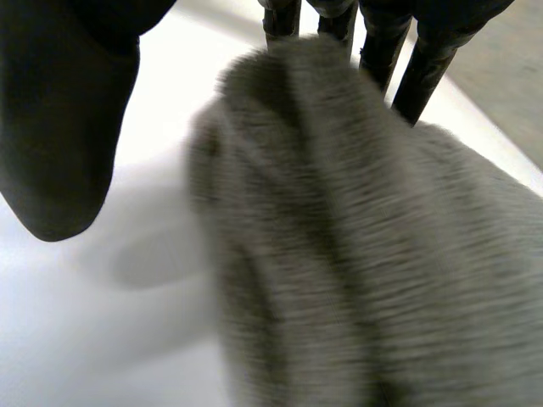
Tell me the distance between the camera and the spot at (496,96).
63.9 centimeters
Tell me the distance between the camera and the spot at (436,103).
60.5 centimeters
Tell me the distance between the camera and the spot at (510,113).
62.2 centimeters
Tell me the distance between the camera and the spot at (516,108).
61.4 centimeters
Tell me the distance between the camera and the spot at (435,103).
60.2 centimeters
